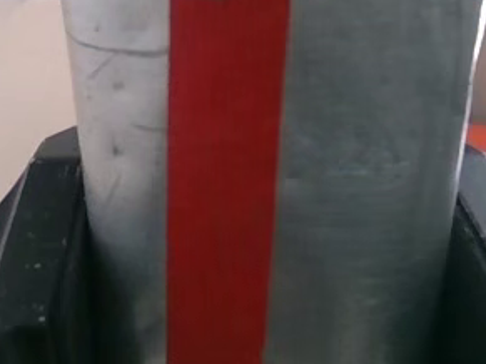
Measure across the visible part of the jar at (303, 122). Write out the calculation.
Physical size ≈ 3.7 cm
Edge pixels: (79, 132), (466, 115)
Size in the image = √((466 - 79)² + (132 - 115)²) = 387 px
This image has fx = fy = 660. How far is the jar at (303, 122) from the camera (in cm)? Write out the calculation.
Depth = focal length × physical size / size in the image = 660 × 3.7 / 387 = 6.3 cm
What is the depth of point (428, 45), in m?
0.057
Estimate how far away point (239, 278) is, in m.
0.062
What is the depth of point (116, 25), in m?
0.060
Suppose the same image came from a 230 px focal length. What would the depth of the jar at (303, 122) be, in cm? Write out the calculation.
Depth = focal length × physical size / size in the image = 230 × 3.7 / 387 = 2.2 cm
